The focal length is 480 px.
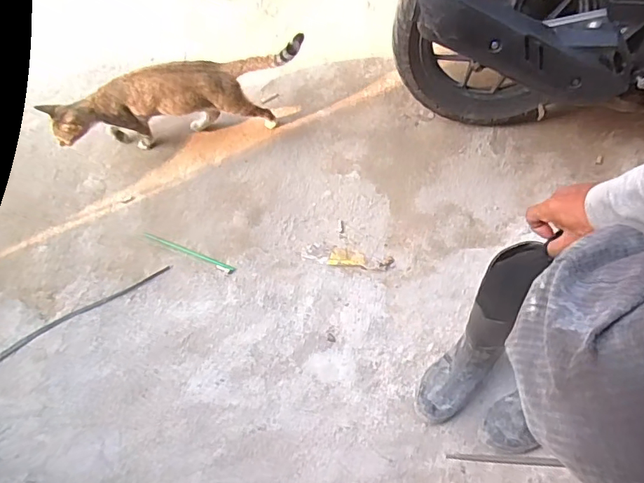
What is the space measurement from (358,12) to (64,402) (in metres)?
1.381

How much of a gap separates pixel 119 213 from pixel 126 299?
0.253m

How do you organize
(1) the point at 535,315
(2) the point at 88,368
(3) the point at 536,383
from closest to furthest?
(3) the point at 536,383 < (1) the point at 535,315 < (2) the point at 88,368

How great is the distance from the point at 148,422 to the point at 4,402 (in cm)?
33.9

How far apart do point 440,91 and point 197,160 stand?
2.213ft

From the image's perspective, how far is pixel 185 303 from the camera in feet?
3.862

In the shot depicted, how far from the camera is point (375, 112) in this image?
137.3 centimetres

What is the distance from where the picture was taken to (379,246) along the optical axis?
47.47 inches

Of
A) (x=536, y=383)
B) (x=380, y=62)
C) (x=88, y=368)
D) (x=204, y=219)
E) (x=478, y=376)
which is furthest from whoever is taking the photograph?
(x=380, y=62)

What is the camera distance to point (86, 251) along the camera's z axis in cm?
126.0

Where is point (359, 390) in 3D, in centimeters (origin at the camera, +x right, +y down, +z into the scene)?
(7.9, 31.7, 103.3)

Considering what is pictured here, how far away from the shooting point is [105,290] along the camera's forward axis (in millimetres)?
1210

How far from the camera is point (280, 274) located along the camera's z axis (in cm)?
119.0

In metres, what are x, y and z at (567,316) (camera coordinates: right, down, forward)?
(0.147, 0.045, 0.291)

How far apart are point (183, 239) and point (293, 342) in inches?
15.91

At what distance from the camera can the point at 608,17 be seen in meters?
1.003

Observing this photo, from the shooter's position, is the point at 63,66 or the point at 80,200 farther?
the point at 63,66

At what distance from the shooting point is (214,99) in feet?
3.809

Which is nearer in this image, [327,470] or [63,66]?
[327,470]

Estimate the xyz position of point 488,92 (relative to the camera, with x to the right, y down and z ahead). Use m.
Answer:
(0.440, -0.395, 1.280)

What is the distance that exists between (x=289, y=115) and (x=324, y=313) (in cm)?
59.4

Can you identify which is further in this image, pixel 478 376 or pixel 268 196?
pixel 268 196

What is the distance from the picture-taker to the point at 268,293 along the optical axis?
1167 millimetres
